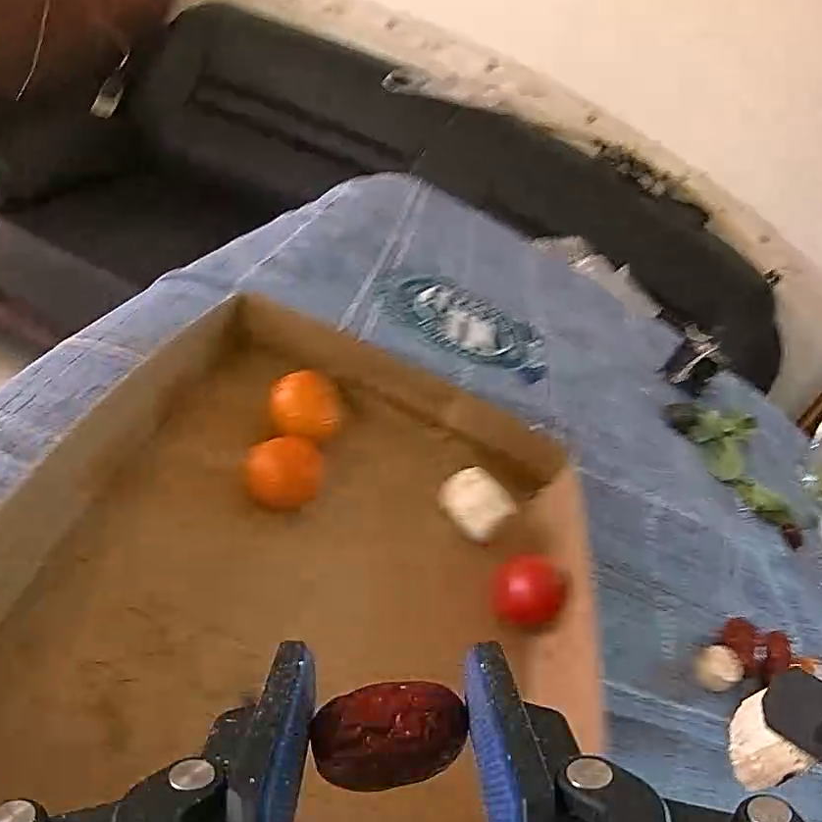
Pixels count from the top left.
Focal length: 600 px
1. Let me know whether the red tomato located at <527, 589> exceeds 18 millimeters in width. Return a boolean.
True
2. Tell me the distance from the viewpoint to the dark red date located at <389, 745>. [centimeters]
Approximately 10.2 centimeters
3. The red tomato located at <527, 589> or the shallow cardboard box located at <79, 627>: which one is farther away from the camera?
The red tomato
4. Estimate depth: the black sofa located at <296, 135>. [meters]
Approximately 1.259 meters
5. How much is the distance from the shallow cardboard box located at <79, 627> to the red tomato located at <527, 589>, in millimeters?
Approximately 180 millimeters
